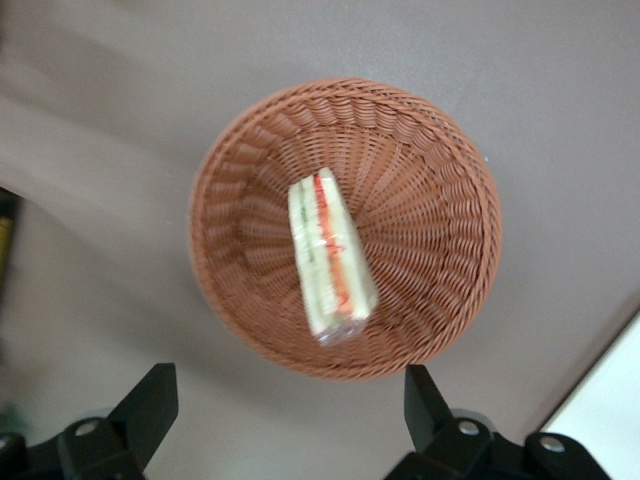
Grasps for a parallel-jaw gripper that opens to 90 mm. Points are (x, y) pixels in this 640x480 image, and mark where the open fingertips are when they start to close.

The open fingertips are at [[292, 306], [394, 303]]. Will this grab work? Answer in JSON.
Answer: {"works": true}

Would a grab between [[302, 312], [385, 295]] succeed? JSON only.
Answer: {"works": true}

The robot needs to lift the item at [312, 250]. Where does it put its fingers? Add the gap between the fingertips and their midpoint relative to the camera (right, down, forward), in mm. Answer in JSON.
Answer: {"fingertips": [[297, 291], [372, 275]], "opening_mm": 66, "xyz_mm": [10, 32, 327]}

